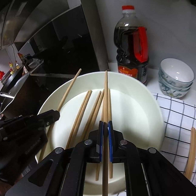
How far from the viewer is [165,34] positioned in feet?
0.584

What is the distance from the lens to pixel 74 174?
0.140ft

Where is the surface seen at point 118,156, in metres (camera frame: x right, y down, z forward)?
(0.016, 0.048, 0.064)

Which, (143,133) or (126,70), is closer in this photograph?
(143,133)

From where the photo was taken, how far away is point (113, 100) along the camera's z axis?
24.9cm

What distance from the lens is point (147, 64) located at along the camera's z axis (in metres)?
0.220

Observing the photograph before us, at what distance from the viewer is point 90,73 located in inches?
10.32

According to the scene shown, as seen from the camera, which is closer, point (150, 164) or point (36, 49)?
point (150, 164)

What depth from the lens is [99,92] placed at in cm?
28.1

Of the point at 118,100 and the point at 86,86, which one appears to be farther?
the point at 86,86

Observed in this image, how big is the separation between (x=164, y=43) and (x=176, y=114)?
0.226 m

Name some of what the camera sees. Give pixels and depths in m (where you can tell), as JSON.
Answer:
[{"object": "checked cloth", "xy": [187, 114]}, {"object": "loose chopsticks", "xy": [81, 115], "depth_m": 0.240}, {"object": "basin", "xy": [149, 102], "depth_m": 0.172}, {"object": "bottle", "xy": [132, 49], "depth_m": 0.208}]

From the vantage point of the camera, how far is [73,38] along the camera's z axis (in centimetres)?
26.7

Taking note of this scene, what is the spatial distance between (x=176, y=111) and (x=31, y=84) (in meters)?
0.452

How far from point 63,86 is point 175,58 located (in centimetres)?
38.0

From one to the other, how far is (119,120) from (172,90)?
0.553 feet

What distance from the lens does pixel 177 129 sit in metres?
0.166

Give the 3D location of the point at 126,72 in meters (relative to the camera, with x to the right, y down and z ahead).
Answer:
(0.080, -0.073, 0.245)
